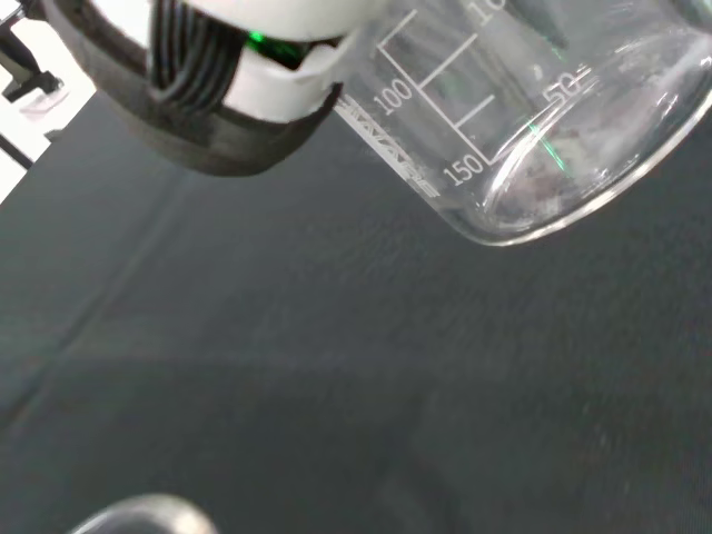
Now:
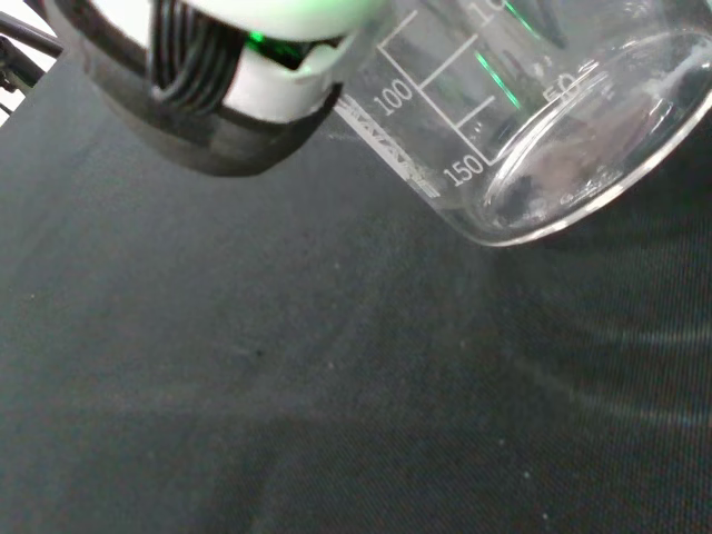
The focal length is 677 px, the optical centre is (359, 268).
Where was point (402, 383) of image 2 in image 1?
[506, 355]
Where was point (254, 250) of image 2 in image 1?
[375, 264]
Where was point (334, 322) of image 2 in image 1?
[450, 316]
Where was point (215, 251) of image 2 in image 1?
[340, 262]
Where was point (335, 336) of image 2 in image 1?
[453, 325]
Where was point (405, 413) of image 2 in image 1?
[510, 372]
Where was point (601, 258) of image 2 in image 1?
[628, 291]
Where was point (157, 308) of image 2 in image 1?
[297, 299]
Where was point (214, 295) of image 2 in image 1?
[347, 293]
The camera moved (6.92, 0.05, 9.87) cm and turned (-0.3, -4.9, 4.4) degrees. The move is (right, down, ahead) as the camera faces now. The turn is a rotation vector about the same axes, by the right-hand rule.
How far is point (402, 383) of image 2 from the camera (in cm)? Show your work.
Same point in image 1: (506, 355)
Lens distortion: small
Corrected for the turn = (506, 355) rotated by (0.3, 4.9, -4.4) degrees = (574, 339)
Shift in x = 574 − 402 = 172 px
Pixels from centre = 574 − 359 = 215 px
Depth = (focal length × move right − pixels from centre × move ahead) / shift = (677 × 6.92 − 215 × 9.87) / 172 = (4684.84 − 2122.05) / 172 = 2562.79 / 172 = 14.9 cm
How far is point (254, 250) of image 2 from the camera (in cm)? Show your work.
Same point in image 1: (375, 264)
Lens distortion: small
Corrected for the turn = (375, 264) rotated by (0.3, 4.9, -4.4) degrees = (433, 257)
Shift in x = 433 − 254 = 179 px
Pixels from centre = 433 − 359 = 74 px
Depth = (focal length × move right − pixels from centre × move ahead) / shift = (677 × 6.92 − 74 × 9.87) / 179 = (4684.84 − 730.38) / 179 = 3954.46 / 179 = 22.1 cm
